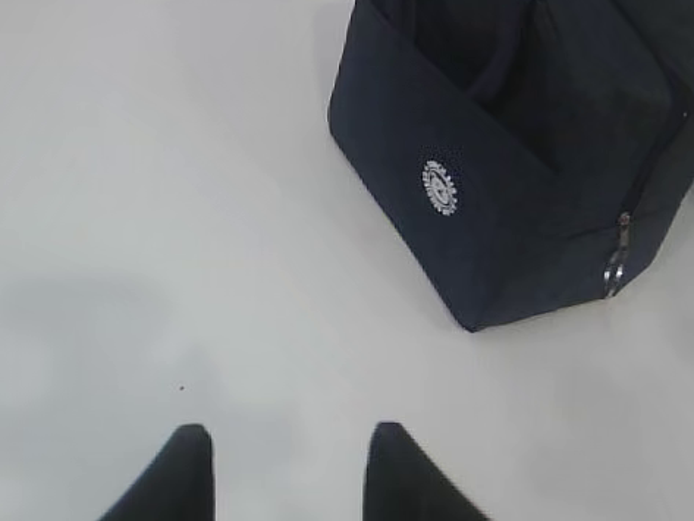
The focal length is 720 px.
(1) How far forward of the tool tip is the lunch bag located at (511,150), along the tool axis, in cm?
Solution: 21.3
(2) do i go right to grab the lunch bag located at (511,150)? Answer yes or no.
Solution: yes
